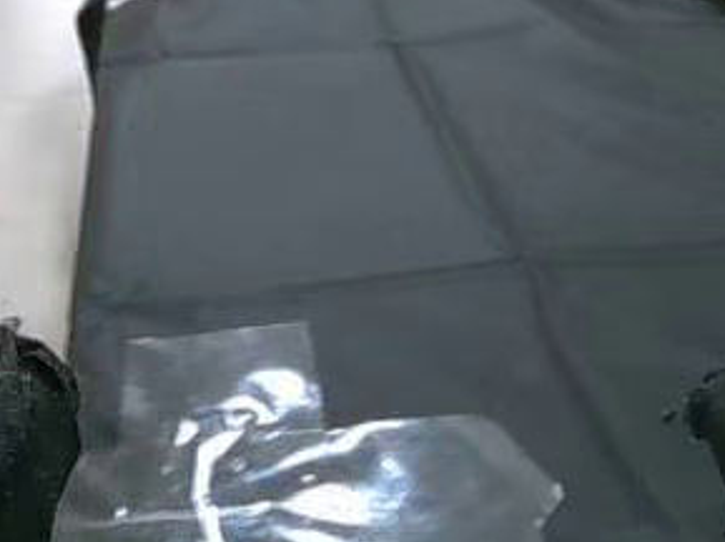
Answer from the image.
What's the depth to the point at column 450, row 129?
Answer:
roughly 15.3 in
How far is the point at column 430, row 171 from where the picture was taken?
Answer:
roughly 14.2 in
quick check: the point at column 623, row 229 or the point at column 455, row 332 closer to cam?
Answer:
the point at column 455, row 332
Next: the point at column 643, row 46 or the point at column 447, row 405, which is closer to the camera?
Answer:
the point at column 447, row 405
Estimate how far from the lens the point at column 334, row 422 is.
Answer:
roughly 10.0 in
